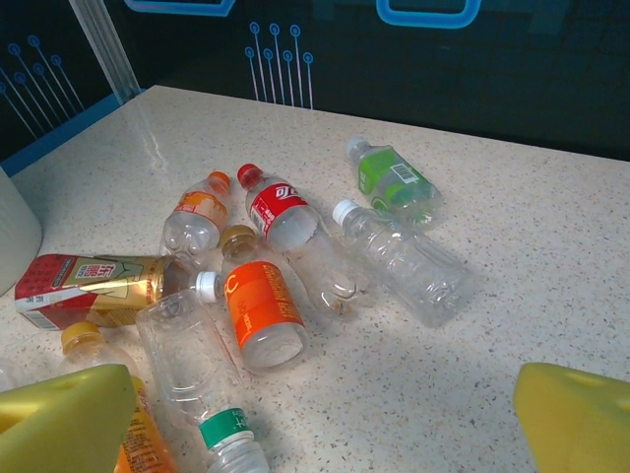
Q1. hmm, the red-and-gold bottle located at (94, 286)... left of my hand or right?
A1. Confirmed: left.

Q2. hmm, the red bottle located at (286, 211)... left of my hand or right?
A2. Left, judging by the image.

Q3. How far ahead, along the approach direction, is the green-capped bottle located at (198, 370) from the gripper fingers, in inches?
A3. Estimated 5.9 inches.

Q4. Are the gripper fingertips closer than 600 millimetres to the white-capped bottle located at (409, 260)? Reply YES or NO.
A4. YES

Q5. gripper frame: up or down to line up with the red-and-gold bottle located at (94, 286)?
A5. For pointing at the red-and-gold bottle located at (94, 286), the required vertical shift in the tool frame is down.

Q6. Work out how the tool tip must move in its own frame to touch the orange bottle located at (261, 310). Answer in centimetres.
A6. In the end effector's own frame, reaching the orange bottle located at (261, 310) takes a move of 4.7 centimetres to the left, 11.9 centimetres down and 18.9 centimetres forward.

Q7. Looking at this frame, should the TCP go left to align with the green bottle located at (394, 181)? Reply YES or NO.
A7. NO

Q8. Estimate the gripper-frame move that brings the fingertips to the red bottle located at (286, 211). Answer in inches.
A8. The hand-frame displacement from the fingertips to the red bottle located at (286, 211) is 1.3 inches to the left, 3.0 inches down and 11.8 inches forward.

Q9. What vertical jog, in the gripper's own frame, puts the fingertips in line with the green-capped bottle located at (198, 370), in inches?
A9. The up/down offset of the green-capped bottle located at (198, 370) from the tool axis, in gripper coordinates, is 5.7 inches down.

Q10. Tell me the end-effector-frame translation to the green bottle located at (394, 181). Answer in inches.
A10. In the gripper frame, the offset from the fingertips to the green bottle located at (394, 181) is 3.2 inches to the right, 2.2 inches down and 13.3 inches forward.

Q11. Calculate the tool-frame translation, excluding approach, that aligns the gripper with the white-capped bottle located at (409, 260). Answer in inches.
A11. Move the gripper 3.1 inches to the right and 3.7 inches down.

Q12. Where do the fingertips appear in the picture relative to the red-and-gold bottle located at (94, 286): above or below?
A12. In the picture, the fingertips are below the red-and-gold bottle located at (94, 286).

